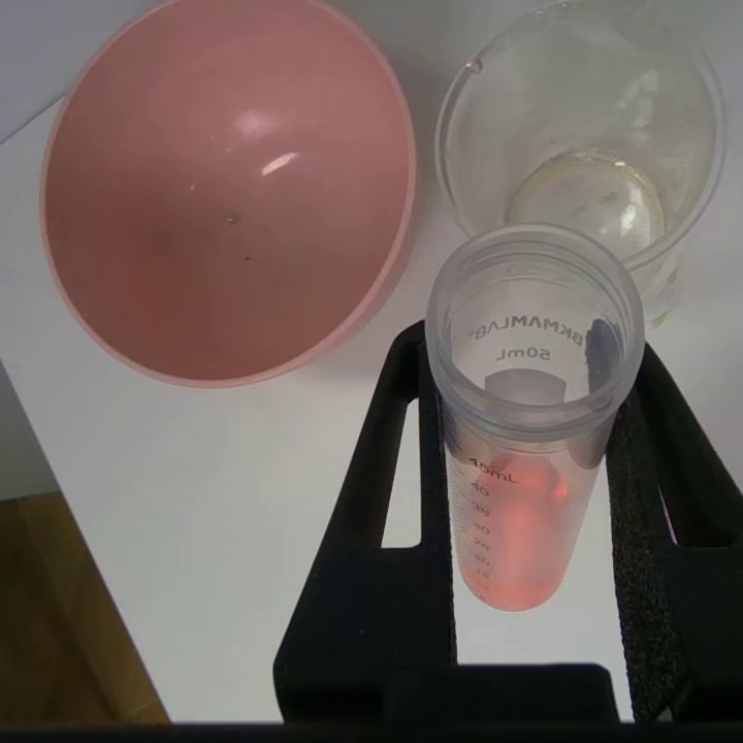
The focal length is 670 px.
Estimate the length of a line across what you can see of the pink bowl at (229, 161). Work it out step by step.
Real size ~ 14.4 cm
Edge pixels: (43, 192), (414, 192)
Apparent size = 414 - 43 = 371 px
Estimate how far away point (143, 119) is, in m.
0.274
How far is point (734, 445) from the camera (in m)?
0.274
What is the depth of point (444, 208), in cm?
30.5
